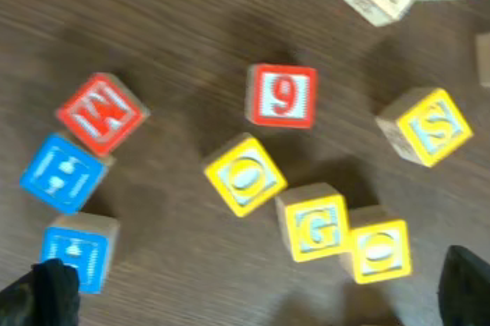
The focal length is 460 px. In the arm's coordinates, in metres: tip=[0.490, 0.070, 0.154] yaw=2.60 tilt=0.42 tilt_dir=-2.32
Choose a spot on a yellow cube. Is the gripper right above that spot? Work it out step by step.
Yellow cube: at (245, 176)
Spot straight below the gripper: (217, 177)
Gap right in the picture: about 0.014 m
Gap up in the picture: about 0.000 m
Picture right, in the arm's axes = (cos(yaw), sin(yaw)) = (cos(2.60), sin(2.60)) = (-0.857, 0.516)
Picture up, in the arm's axes = (-sin(yaw), cos(yaw)) = (-0.516, -0.857)
Move = gap right * picture right + gap up * picture up = 0.014 * (-0.857, 0.516) + 0.000 * (-0.516, -0.857) = (-0.012, 0.007) m
New position = tip + move = (0.490, 0.070) + (-0.012, 0.007) = (0.478, 0.077) m
Distance to move = sqrt((-0.012)^2 + 0.007^2) = 0.014 m
Lined up (within 0.02 m)? 0.014 < 0.02, so yes
